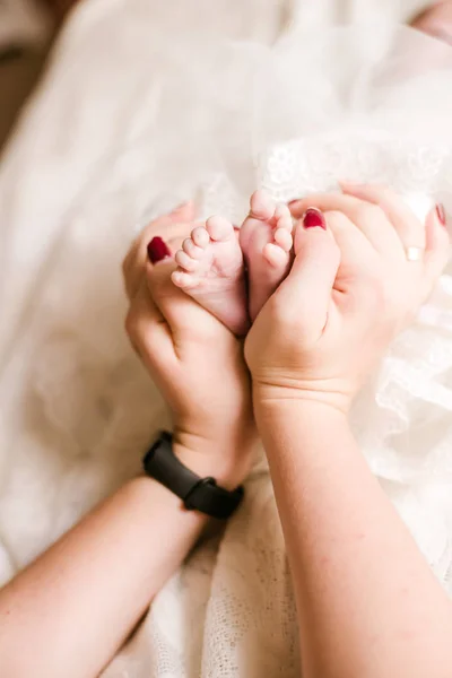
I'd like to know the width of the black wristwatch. 1.5 centimetres.
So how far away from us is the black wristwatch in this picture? 54.2 centimetres.
